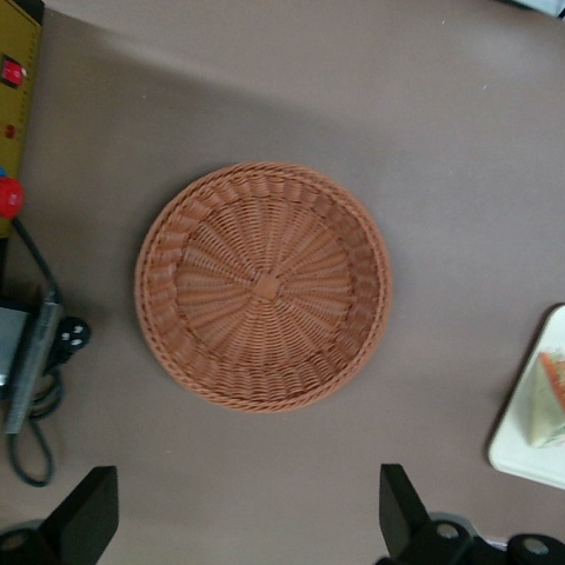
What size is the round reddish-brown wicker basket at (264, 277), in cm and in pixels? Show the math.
Physical size ≈ 28.8 cm
Edge pixels: (135, 287), (391, 287)
Apparent size = 391 - 135 = 256 px
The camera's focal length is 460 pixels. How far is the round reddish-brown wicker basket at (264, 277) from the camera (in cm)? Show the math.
Depth = focal length * physical size / apparent size = 460 * 28.8 / 256 = 51.8 cm
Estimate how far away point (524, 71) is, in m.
0.566
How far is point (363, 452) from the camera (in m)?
0.632
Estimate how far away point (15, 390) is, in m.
0.475
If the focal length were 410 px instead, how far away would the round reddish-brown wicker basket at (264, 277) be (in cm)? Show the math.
Depth = focal length * physical size / apparent size = 410 * 28.8 / 256 = 46.1 cm
